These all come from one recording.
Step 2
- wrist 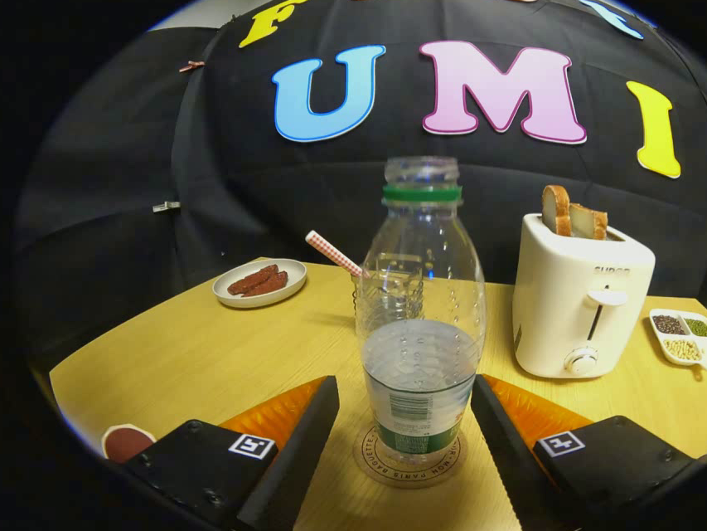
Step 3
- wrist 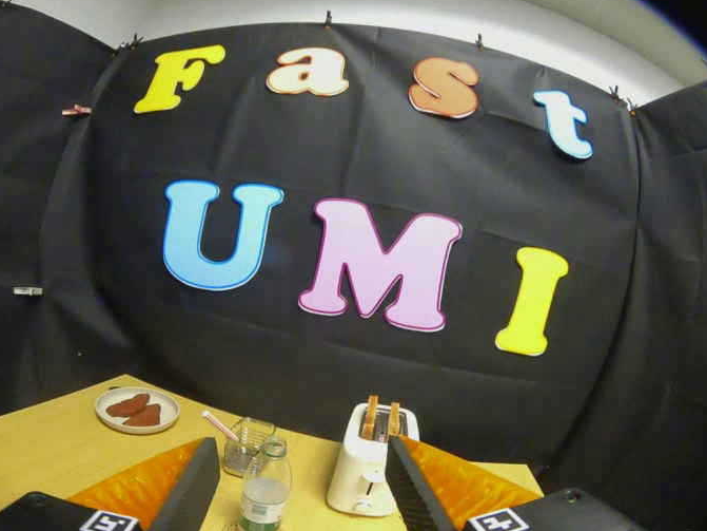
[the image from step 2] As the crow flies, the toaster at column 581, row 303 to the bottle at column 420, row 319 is 16.7 centimetres.
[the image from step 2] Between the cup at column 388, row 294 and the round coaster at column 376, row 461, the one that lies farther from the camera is the round coaster.
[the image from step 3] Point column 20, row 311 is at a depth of 70.5 centimetres.
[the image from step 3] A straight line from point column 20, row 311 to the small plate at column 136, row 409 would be 63.7 centimetres long.
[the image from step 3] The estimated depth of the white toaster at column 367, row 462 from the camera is 40.2 centimetres.
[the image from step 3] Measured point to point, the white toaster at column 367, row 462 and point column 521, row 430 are 55.3 centimetres apart.
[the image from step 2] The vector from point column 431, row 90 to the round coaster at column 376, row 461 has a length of 64.9 centimetres.
